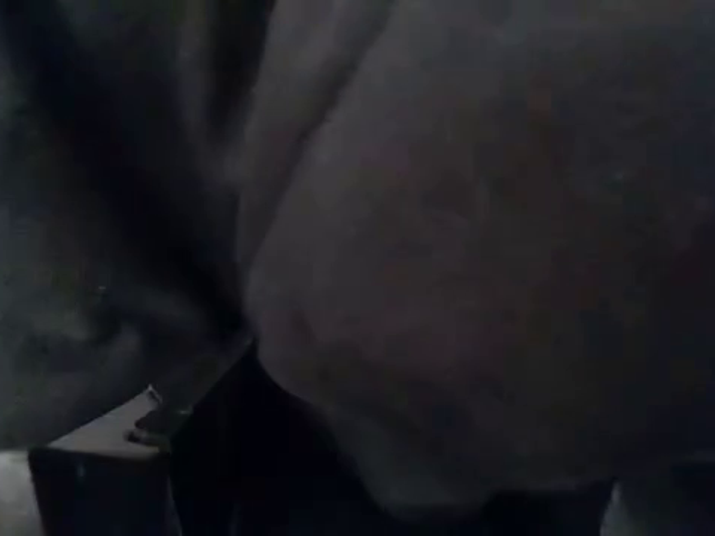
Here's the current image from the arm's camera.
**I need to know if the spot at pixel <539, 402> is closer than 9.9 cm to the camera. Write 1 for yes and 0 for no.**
1

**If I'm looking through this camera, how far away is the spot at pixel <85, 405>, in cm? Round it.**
The spot at pixel <85, 405> sits about 11 cm away.

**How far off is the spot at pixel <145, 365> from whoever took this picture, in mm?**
Maybe 109 mm.

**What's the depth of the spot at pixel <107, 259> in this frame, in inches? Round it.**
It's 4 in away.

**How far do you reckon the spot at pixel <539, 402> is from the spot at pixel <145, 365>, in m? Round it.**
They're about 0.09 m apart.

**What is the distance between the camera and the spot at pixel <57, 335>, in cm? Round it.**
The depth is 11 cm.

